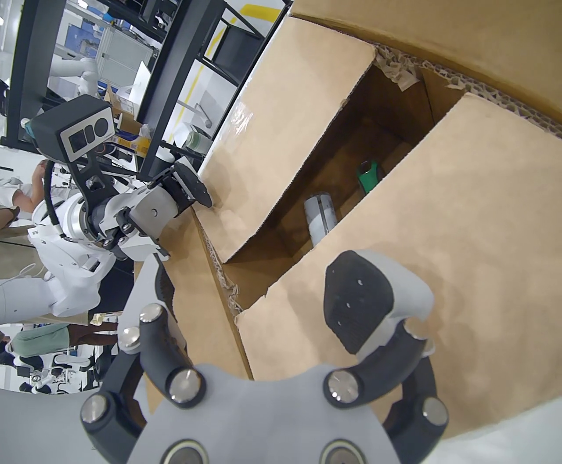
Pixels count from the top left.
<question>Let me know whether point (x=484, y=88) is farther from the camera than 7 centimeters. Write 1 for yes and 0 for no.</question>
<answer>1</answer>
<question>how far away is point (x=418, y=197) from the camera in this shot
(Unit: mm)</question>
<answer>About 104 millimeters</answer>
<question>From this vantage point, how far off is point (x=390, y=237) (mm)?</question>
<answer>About 113 millimeters</answer>
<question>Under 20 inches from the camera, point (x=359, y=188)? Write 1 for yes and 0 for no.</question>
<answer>1</answer>
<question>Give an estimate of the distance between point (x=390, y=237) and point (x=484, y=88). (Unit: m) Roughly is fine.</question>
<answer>About 0.08 meters</answer>
